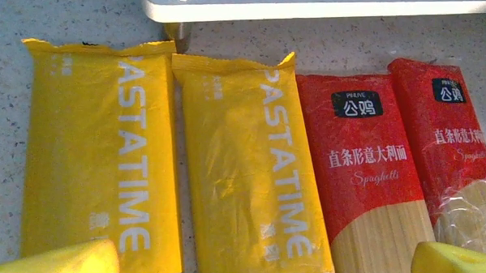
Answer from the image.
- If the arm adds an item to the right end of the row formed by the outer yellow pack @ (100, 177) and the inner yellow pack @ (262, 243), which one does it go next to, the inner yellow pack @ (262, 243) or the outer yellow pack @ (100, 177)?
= the inner yellow pack
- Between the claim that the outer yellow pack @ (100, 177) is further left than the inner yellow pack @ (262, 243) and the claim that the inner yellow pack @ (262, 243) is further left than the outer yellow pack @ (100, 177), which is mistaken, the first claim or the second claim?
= the second claim
